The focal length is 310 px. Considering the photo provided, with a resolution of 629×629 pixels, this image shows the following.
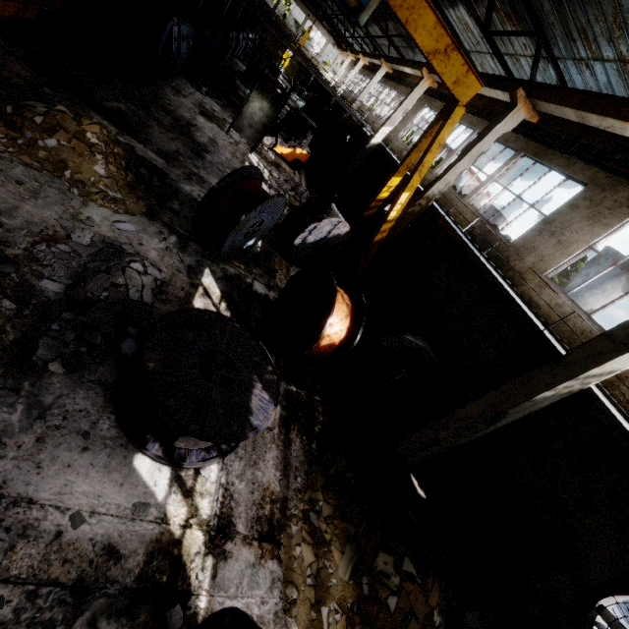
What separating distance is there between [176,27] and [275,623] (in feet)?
56.7

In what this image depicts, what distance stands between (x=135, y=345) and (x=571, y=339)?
1007cm

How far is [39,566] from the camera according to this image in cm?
283

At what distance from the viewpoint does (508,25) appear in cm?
1122

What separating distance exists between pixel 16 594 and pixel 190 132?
12.3 m

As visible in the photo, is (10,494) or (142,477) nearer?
(10,494)

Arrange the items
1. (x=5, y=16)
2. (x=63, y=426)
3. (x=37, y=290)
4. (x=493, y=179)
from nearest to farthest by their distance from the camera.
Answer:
(x=63, y=426)
(x=37, y=290)
(x=5, y=16)
(x=493, y=179)

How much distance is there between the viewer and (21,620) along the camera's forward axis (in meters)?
2.59

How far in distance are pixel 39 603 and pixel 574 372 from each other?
730cm

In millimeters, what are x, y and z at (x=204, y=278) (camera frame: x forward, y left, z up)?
(6773, 2360, 773)

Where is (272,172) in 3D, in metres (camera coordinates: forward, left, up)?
(14.57, 1.94, 6.58)

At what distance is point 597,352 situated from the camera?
5.12m

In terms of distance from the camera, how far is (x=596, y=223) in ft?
30.0

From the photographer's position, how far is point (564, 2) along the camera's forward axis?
332 inches

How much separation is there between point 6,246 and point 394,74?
36.8 meters

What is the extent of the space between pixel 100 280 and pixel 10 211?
5.57 feet

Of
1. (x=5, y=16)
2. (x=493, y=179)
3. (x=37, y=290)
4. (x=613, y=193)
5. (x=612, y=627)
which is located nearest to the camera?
(x=37, y=290)

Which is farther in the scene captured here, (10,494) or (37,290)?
(37,290)

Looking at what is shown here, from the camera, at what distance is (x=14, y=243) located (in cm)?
447

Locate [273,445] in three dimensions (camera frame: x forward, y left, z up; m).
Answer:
(5.31, 0.69, -2.22)

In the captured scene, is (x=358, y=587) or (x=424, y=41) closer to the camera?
(x=358, y=587)

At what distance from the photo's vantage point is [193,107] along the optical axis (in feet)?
42.1

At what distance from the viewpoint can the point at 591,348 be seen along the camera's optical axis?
521cm
